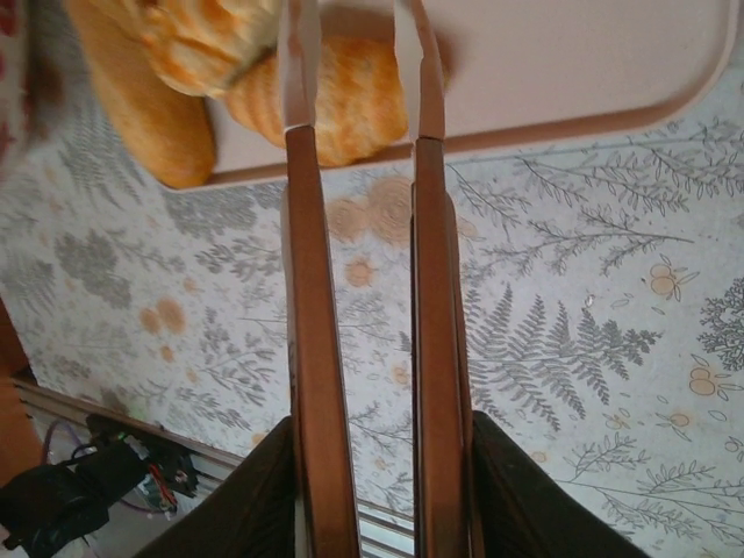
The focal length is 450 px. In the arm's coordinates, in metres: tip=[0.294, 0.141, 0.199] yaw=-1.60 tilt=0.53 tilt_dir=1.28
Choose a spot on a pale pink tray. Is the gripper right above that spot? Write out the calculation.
Pale pink tray: at (549, 70)
Spot straight below the gripper: (383, 434)
Error right in the image ≈ -0.006 m (measured parallel to the ground, though from here the point appears right of the landing spot)
Error up in the image ≈ 0.086 m
Image right, in the arm's axes = (cos(yaw), sin(yaw)) = (cos(-1.60), sin(-1.60)) = (-0.029, -1.000)
Image up, in the arm's axes = (-sin(yaw), cos(yaw)) = (1.000, -0.029)
Move = error right × image right + error up × image up = -0.006 × (-0.029, -1.000) + 0.086 × (1.000, -0.029) = (0.086, 0.004) m
Target = tip + move = (0.294, 0.141) + (0.086, 0.004) = (0.380, 0.145) m
Distance to move = √(0.086² + 0.004²) = 0.086 m
Lined up (within 0.02 m)? 0.086 ≥ 0.02, so no
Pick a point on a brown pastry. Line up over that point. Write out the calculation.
Brown pastry: at (360, 107)
Spot straight below the gripper: (383, 434)
Error right in the image ≈ -0.090 m
Error up in the image ≈ 0.070 m
Image right, in the arm's axes = (cos(yaw), sin(yaw)) = (cos(-1.60), sin(-1.60)) = (-0.029, -1.000)
Image up, in the arm's axes = (-sin(yaw), cos(yaw)) = (1.000, -0.029)
Move = error right × image right + error up × image up = -0.090 × (-0.029, -1.000) + 0.070 × (1.000, -0.029) = (0.073, 0.088) m
Target = tip + move = (0.294, 0.141) + (0.073, 0.088) = (0.367, 0.229) m
Distance to move = √(0.073² + 0.088²) = 0.114 m
Lined up already (within 0.02 m)? 0.114 ≥ 0.02, so no
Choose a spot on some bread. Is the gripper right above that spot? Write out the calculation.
Bread: at (164, 128)
Spot straight below the gripper: (383, 434)
Error right in the image ≈ -0.238 m
Error up in the image ≈ 0.064 m
Image right, in the arm's axes = (cos(yaw), sin(yaw)) = (cos(-1.60), sin(-1.60)) = (-0.029, -1.000)
Image up, in the arm's axes = (-sin(yaw), cos(yaw)) = (1.000, -0.029)
Move = error right × image right + error up × image up = -0.238 × (-0.029, -1.000) + 0.064 × (1.000, -0.029) = (0.071, 0.236) m
Target = tip + move = (0.294, 0.141) + (0.071, 0.236) = (0.365, 0.377) m
Distance to move = √(0.071² + 0.236²) = 0.246 m
Lined up (within 0.02 m)? 0.246 ≥ 0.02, so no
